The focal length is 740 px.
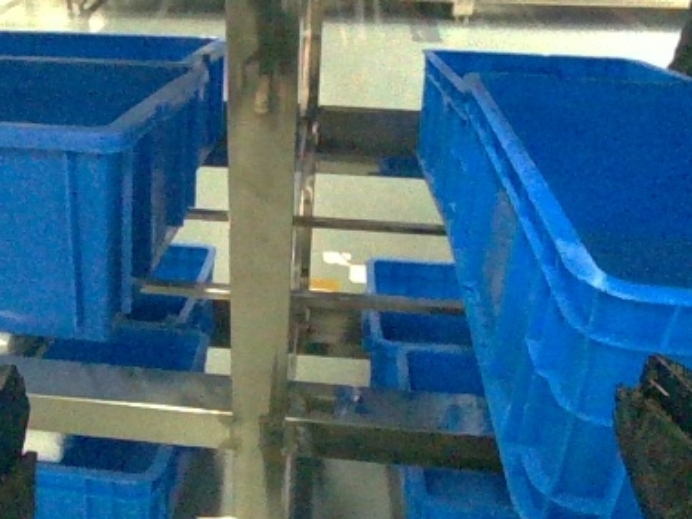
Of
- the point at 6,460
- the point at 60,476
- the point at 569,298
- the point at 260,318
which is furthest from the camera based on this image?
the point at 60,476

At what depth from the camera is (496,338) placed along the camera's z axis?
505 millimetres

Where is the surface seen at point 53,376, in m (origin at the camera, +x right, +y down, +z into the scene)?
(-0.211, 0.085, 0.518)

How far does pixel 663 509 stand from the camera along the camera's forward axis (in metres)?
0.100

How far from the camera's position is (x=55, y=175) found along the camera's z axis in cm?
48.8

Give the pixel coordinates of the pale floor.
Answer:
[385,68]

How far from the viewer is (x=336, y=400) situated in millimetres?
527

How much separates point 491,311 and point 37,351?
357 millimetres

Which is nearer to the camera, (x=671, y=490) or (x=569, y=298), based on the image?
(x=671, y=490)

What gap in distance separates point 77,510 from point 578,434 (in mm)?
584

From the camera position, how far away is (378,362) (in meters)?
1.079

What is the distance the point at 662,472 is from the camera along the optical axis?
0.102 m

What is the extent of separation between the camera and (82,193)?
0.498 m

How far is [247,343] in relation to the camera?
470mm

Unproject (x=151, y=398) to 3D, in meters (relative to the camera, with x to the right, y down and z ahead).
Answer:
(-0.136, 0.098, 0.510)

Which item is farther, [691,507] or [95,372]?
[95,372]

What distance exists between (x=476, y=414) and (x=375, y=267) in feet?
2.548

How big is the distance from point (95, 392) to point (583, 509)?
0.318m
